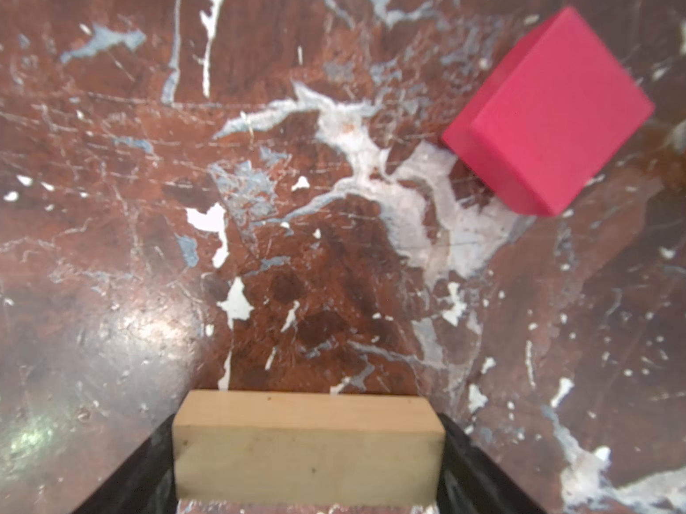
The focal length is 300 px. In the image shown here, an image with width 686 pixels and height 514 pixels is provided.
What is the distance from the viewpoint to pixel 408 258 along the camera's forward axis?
91 millimetres

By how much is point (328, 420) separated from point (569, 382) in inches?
3.20

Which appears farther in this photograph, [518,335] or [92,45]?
[518,335]

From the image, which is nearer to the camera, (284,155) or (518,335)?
(284,155)

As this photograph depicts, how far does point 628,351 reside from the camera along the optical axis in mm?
108

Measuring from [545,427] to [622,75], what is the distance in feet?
0.321

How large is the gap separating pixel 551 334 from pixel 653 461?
0.062 metres

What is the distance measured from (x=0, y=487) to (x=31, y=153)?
0.107 metres

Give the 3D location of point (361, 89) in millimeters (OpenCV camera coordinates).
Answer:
(4, -41, 80)

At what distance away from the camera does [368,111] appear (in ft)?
0.268

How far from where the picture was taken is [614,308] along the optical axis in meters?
0.104

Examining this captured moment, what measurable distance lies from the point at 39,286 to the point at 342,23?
0.109 meters

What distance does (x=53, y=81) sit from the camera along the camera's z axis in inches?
2.66

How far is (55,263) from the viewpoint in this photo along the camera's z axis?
0.076m

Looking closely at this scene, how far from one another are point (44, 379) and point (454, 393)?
130 mm

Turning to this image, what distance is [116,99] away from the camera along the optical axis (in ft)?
0.232

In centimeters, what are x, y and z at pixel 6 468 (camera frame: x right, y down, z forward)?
(-11.3, 6.6, 8.5)

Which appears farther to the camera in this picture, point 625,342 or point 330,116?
point 625,342

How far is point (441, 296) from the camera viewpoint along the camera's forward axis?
9.5cm

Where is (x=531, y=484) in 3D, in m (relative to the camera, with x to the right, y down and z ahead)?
(0.065, 0.075, 0.114)

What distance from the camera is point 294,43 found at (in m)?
0.076
